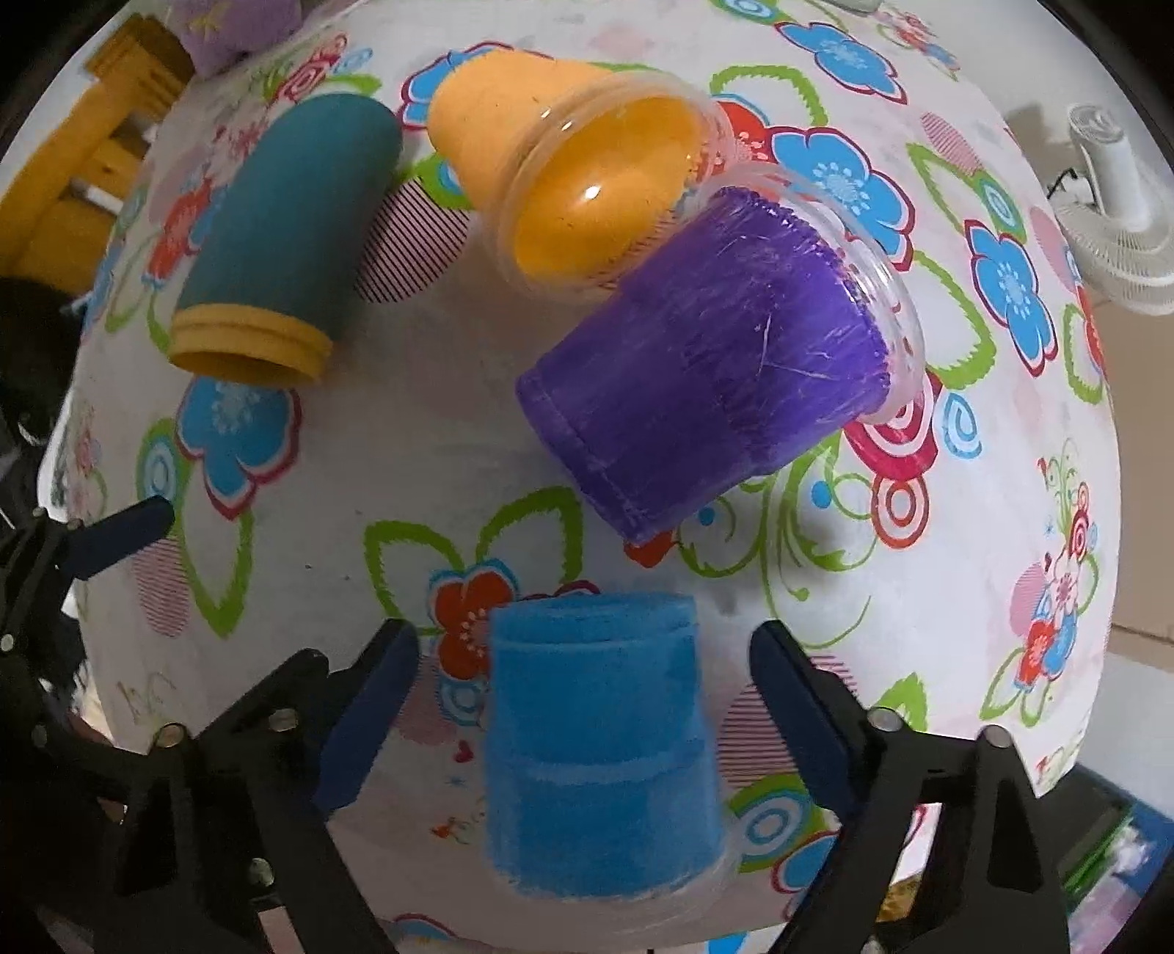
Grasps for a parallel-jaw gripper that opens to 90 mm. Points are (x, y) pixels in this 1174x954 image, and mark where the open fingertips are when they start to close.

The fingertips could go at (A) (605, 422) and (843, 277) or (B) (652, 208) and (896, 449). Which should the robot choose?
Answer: B

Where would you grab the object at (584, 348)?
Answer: [[637, 224], [835, 469]]

